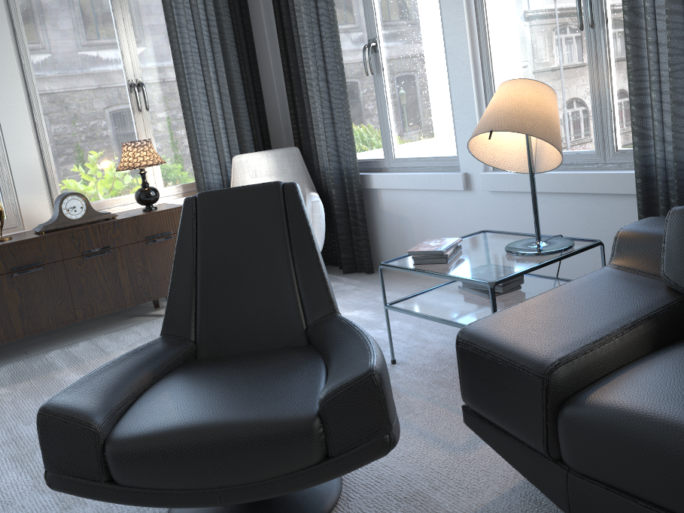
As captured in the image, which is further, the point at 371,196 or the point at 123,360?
the point at 371,196

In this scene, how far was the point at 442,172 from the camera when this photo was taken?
11.4ft

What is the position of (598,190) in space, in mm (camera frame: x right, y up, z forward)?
(1039, 267, 2689)

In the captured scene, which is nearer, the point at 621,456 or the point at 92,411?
the point at 621,456

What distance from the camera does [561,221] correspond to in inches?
115

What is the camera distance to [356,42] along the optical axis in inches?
153

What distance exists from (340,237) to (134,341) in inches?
53.7

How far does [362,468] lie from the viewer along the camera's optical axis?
1.93m

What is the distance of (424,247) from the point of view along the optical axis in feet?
8.20

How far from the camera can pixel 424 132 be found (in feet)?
11.8

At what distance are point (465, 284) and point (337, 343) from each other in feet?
3.21

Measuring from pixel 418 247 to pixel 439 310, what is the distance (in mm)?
254

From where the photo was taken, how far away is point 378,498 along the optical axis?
1782 millimetres

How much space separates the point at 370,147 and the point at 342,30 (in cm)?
73

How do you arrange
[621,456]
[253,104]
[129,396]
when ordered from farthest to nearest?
[253,104] → [129,396] → [621,456]

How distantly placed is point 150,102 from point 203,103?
0.32 metres

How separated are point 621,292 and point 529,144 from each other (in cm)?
72

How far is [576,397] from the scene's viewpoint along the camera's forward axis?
1.44 meters

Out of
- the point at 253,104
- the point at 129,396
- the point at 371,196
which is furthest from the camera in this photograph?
the point at 253,104

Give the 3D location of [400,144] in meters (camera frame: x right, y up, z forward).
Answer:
(0.34, 0.64, 3.78)

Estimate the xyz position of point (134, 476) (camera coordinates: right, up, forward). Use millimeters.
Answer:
(-469, -496, 1533)

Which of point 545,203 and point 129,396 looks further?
point 545,203

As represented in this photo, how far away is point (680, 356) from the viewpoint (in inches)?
60.1
